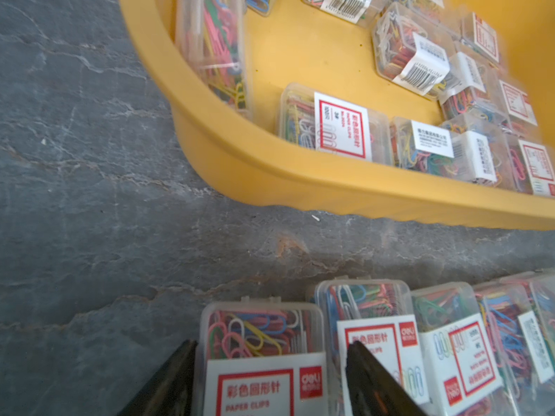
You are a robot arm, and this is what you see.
Prompt: What move in the plane perpendicular to the gripper's axis makes the tool tip face the yellow tray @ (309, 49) head-on, in metres?
Response: Right 0.027 m, up 0.111 m

Prompt: remaining TCP advance to the yellow tray, in metres?
Response: 0.143 m

